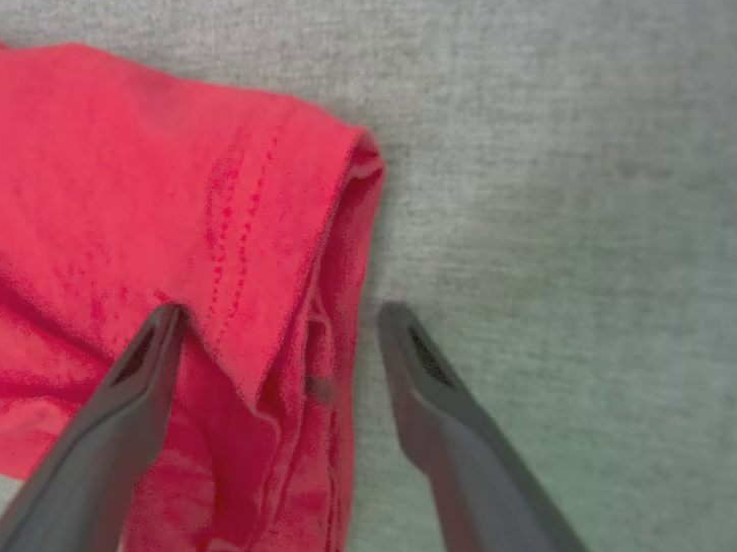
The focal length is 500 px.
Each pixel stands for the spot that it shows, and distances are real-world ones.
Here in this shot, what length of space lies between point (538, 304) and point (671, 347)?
0.023 metres

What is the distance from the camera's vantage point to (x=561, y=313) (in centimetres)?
9.9

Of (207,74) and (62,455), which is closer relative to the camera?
(62,455)

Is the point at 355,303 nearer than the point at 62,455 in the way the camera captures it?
No

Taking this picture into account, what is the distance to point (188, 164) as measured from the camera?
3.60 inches

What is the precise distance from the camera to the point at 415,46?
9.8 centimetres

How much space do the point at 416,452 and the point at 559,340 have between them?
0.035 m

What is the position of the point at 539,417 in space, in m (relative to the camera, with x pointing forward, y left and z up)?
(0.102, -0.032, -0.027)

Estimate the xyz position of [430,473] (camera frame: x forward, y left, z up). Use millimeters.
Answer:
(83, -10, -32)

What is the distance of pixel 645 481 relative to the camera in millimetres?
101

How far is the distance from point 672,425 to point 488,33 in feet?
0.258

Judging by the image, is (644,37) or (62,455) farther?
(644,37)

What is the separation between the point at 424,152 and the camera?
0.327 feet

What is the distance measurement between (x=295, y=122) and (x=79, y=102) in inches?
1.99

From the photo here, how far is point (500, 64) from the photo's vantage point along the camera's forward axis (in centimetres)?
9.7

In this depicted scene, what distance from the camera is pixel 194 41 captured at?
10.5 cm

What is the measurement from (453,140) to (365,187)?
0.019m

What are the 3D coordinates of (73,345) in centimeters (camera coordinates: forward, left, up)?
(11.3, 7.3, -1.7)

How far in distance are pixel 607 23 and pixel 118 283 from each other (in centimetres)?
10.7

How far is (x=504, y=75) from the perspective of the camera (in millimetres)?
97

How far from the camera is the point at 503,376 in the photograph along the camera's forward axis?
102mm
